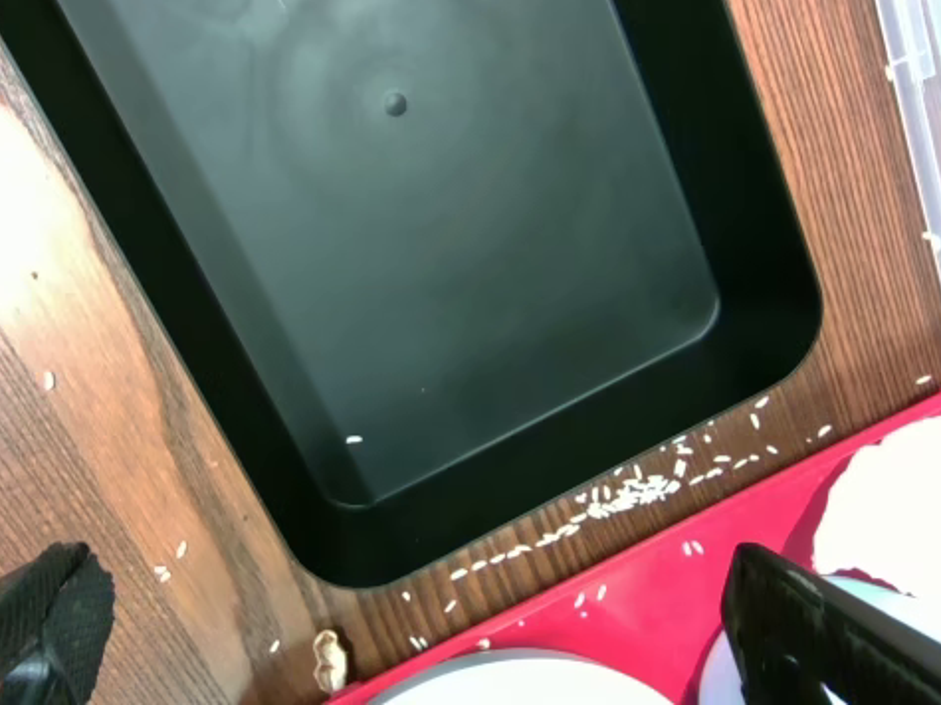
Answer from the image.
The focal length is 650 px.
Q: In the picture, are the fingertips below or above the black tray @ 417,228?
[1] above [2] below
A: [2] below
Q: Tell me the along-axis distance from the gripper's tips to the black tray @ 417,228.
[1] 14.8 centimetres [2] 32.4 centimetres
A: [1] 14.8 centimetres
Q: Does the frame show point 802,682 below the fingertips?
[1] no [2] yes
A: [2] yes
